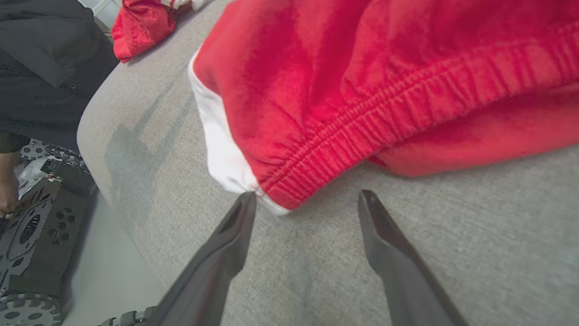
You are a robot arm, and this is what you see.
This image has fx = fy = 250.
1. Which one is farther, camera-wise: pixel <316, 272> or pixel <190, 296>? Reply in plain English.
I think pixel <316, 272>.
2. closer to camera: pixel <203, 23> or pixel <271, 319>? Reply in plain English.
The nearer one is pixel <271, 319>.
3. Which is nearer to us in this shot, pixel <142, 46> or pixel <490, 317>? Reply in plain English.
It looks like pixel <490, 317> is nearer.
